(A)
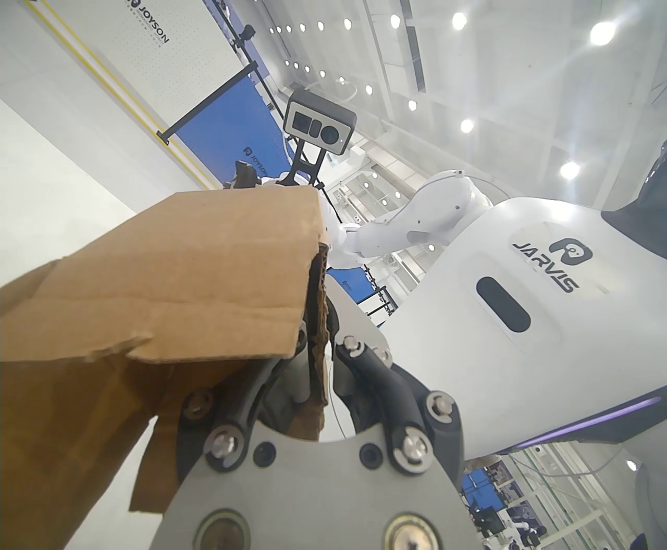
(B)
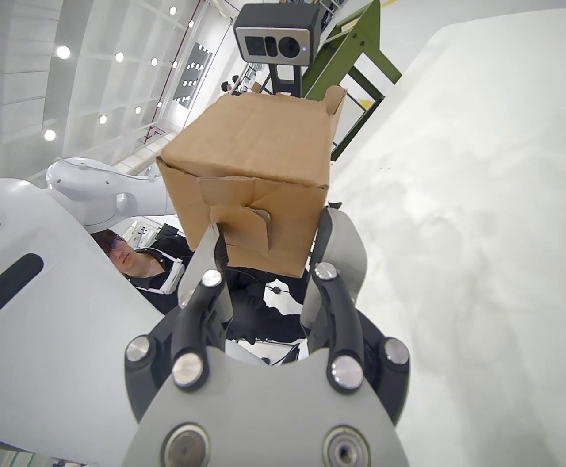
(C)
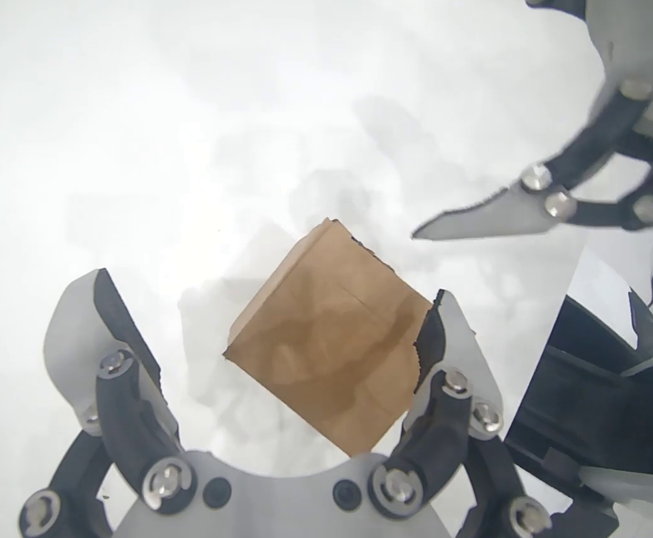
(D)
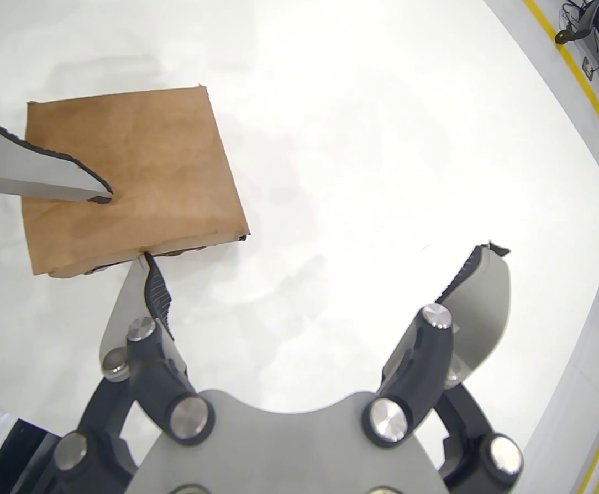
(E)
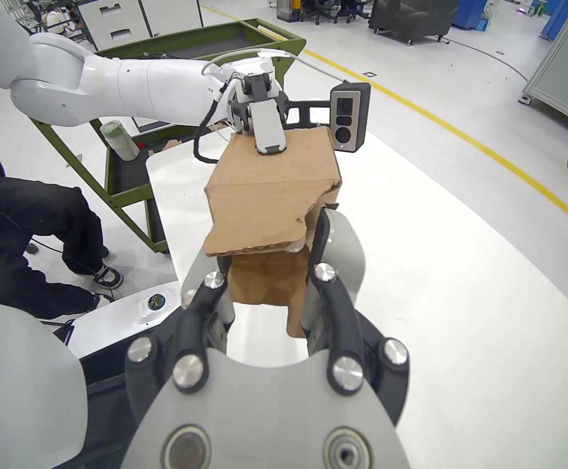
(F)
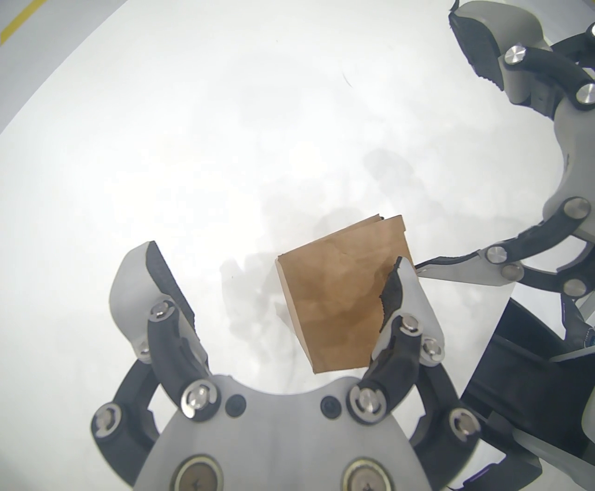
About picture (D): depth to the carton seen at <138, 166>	0.11 m
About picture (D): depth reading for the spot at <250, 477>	0.05 m
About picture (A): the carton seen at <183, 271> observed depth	0.08 m
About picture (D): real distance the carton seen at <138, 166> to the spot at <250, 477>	0.11 m
